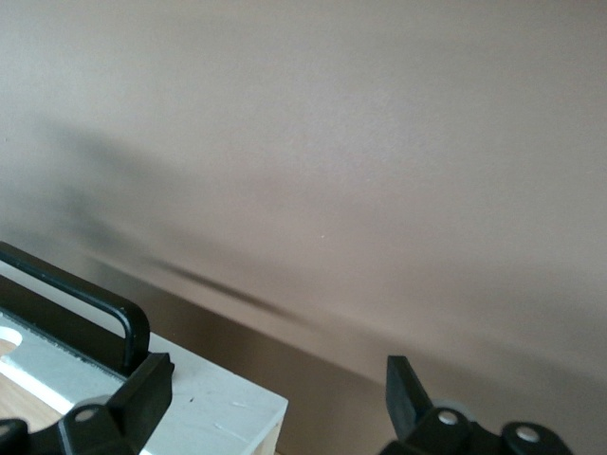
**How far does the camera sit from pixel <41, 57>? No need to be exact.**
43 cm

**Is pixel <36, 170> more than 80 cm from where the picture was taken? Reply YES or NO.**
NO

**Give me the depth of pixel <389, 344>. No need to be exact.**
30 cm

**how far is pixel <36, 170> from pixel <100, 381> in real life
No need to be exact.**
38 cm

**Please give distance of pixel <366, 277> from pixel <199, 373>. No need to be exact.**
15 cm

